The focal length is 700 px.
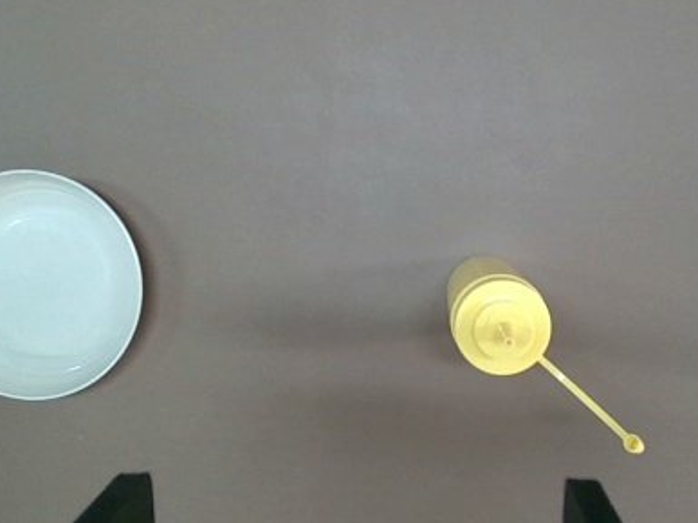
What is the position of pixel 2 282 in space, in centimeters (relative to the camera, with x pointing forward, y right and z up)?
(64.0, -30.3, -1.8)

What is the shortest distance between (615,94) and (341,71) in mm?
234

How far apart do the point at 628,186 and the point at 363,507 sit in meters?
0.365

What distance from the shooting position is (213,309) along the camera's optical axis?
2.058 ft

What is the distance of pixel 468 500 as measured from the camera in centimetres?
61.7

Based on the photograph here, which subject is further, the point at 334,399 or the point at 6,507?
the point at 6,507

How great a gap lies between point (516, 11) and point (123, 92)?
346 mm

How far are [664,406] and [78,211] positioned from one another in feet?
1.758

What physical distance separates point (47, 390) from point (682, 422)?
21.78 inches

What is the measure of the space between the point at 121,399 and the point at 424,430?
0.272m

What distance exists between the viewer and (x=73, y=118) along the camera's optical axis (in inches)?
24.69

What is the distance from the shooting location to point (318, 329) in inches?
24.32

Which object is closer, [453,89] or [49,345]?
[453,89]

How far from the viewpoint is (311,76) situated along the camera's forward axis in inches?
23.58

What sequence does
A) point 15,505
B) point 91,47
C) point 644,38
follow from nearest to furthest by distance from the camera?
point 644,38, point 91,47, point 15,505

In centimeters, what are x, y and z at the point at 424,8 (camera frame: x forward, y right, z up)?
(58.2, 6.5, 21.5)

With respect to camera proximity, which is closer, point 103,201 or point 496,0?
point 496,0

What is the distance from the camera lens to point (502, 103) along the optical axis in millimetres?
581

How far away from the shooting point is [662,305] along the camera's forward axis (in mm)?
580

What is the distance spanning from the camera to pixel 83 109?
0.625 meters

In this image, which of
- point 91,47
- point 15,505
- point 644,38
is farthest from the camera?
point 15,505

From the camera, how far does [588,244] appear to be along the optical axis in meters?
0.583

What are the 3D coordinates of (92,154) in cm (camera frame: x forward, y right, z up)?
(62.8, -22.3, 9.4)
